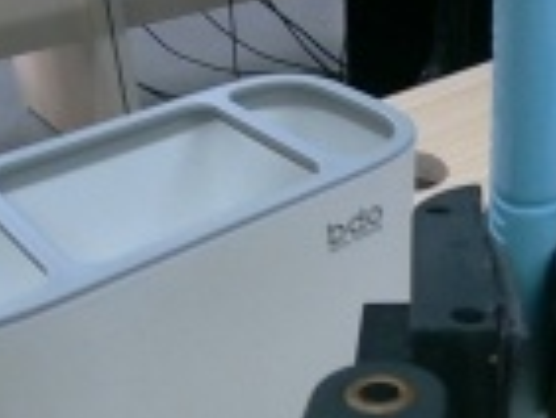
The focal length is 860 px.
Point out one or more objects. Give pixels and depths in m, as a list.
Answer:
- handle (526,21): 0.082 m

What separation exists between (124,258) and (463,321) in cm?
14.2

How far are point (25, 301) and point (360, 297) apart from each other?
0.325ft

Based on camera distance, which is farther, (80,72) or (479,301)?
(80,72)

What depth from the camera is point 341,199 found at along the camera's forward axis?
0.24 meters

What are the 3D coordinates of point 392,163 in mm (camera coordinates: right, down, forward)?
(34, -13, 247)

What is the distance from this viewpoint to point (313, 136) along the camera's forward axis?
293 millimetres

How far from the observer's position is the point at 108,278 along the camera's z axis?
0.676ft

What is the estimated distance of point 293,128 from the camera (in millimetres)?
297

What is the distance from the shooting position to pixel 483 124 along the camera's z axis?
51.6 cm

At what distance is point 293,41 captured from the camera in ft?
6.29

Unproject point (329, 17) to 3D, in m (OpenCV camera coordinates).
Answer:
(0.118, -0.419, 1.883)

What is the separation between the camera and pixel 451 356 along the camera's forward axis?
0.252 ft

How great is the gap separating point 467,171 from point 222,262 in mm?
271

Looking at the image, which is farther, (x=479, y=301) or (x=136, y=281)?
(x=136, y=281)

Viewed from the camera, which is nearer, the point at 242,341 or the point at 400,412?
the point at 400,412

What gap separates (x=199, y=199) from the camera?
304 millimetres

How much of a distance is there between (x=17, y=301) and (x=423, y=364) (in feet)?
0.46
